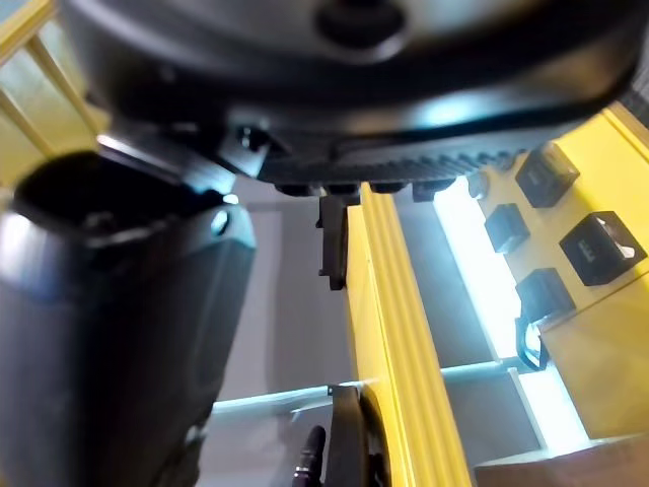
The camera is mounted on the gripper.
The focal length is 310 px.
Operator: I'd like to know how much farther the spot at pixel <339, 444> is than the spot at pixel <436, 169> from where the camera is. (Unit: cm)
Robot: 27.1 centimetres
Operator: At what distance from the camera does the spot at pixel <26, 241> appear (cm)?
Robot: 3.7 centimetres
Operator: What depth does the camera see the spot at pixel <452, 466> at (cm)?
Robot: 24.9 centimetres
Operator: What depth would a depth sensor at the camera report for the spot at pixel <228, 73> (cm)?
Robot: 4.3 centimetres
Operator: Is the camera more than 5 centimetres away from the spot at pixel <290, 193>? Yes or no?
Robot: Yes
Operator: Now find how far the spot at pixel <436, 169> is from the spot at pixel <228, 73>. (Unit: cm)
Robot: 4.1 centimetres
